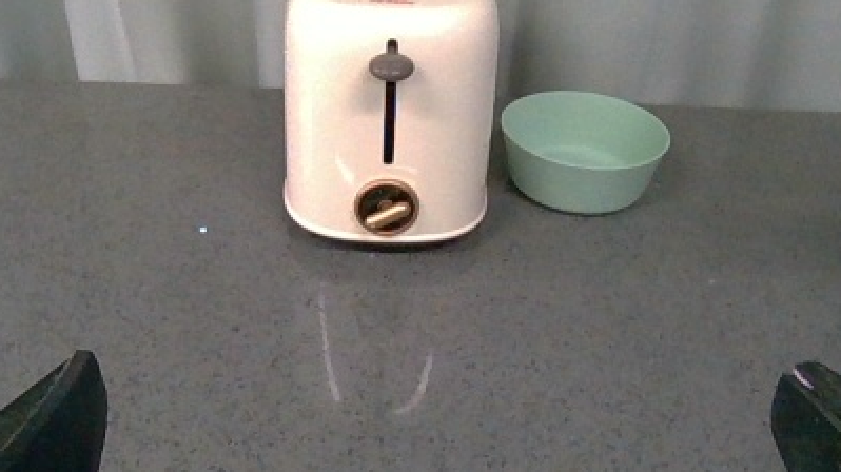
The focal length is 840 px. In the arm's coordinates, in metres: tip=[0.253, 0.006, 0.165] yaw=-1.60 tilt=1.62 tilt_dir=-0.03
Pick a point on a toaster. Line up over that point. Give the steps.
Toaster: pixel (393, 93)
Going straight down, the gripper lands: below the image
Error right in the image: about 0.013 m
Error up in the image: about 0.373 m
Image right, in the arm's axes = (cos(yaw), sin(yaw)) = (cos(-1.60), sin(-1.60)) = (-0.029, -1.000)
Image up, in the arm's axes = (-sin(yaw), cos(yaw)) = (1.000, -0.029)
Move = error right * image right + error up * image up = 0.013 * (-0.029, -1.000) + 0.373 * (1.000, -0.029) = (0.373, -0.024) m
Target = tip + move = (0.253, 0.006) + (0.373, -0.024) = (0.626, -0.018) m
Length of the move = sqrt(0.373^2 + (-0.024)^2) = 0.374 m
Lined up to begin with (within 0.02 m)? 0.374 >= 0.02, so no
